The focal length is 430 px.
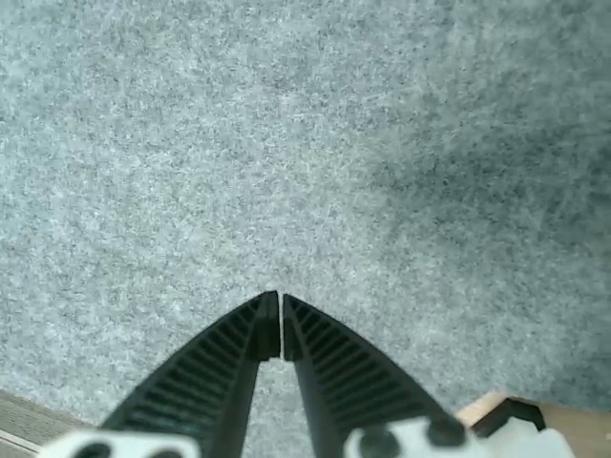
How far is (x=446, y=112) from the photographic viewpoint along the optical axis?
0.174 meters

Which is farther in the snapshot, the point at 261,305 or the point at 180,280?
the point at 180,280

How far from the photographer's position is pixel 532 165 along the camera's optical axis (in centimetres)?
16.9

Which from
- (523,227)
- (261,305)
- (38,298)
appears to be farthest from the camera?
(38,298)

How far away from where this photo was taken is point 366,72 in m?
0.178

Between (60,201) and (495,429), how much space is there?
0.238 m

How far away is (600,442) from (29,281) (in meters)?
0.293

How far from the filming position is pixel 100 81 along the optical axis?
0.209 metres

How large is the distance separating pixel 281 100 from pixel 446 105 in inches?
2.72

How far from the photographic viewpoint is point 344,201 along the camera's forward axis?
0.624ft

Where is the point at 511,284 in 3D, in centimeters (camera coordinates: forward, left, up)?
(17.7, -8.5, -2.3)

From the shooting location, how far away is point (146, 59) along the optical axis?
201 millimetres

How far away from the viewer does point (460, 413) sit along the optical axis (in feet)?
0.631

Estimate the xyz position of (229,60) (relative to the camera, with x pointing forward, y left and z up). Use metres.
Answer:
(0.191, 0.033, 0.075)

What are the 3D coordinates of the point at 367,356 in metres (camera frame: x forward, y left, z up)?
(0.100, -0.015, -0.029)

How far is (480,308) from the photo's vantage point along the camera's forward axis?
0.595 feet

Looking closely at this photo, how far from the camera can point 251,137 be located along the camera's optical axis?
0.195 meters

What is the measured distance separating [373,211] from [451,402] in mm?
91

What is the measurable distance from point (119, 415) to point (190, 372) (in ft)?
0.056

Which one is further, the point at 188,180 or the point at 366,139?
the point at 188,180

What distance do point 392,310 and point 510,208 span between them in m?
0.065

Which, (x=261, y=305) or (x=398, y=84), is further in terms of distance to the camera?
(x=398, y=84)

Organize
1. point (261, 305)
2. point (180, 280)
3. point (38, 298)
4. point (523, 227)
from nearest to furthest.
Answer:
point (261, 305) < point (523, 227) < point (180, 280) < point (38, 298)
